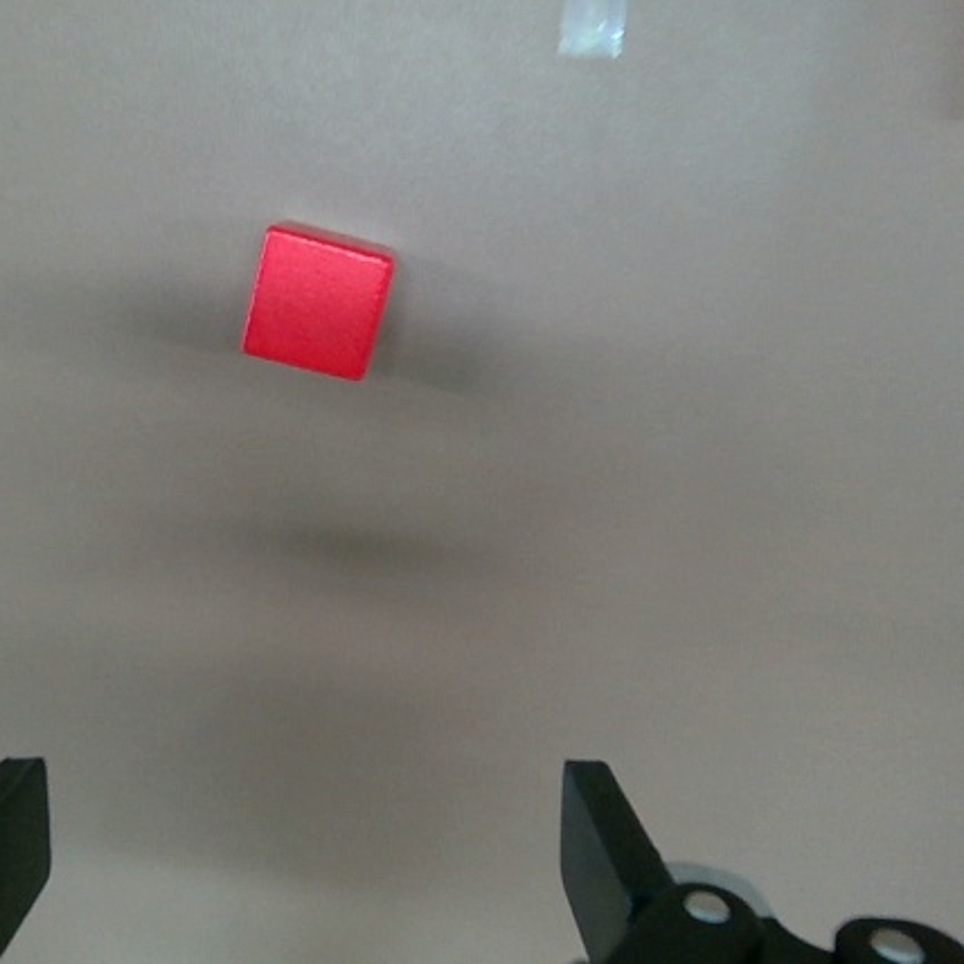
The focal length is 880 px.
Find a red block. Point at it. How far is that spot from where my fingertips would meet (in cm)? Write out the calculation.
Where the fingertips would meet: at (308, 781), depth ≈ 16.4 cm
Red block: at (323, 284), depth ≈ 32.3 cm
Ahead = object depth - fingertip depth = 32.3 - 16.4 = 15.9 cm
Right of the fingertips ≈ -0.4 cm
Down from the fingertips ≈ -12.4 cm
Distance = sqrt(ahead^2 + right^2 + down^2) = sqrt(15.9^2 + (-0.4)^2 + (-12.4)^2) = 20.2 cm
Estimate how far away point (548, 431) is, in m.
0.385
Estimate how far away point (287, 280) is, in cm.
32.2
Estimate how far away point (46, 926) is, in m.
0.476
